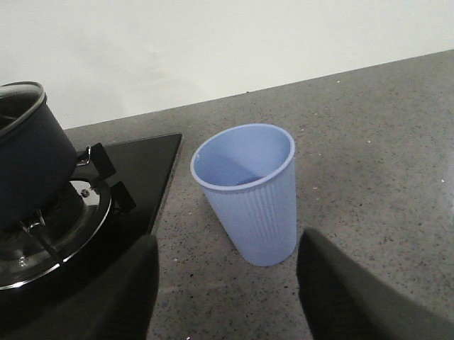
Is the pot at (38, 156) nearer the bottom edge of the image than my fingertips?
No.

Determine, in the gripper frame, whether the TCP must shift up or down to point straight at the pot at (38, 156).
The gripper should go down.

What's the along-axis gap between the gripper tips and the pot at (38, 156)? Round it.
22 centimetres or so.

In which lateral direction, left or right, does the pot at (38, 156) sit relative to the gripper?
That's left.

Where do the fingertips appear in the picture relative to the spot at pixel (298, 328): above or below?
The fingertips appear above the spot at pixel (298, 328) in the picture.

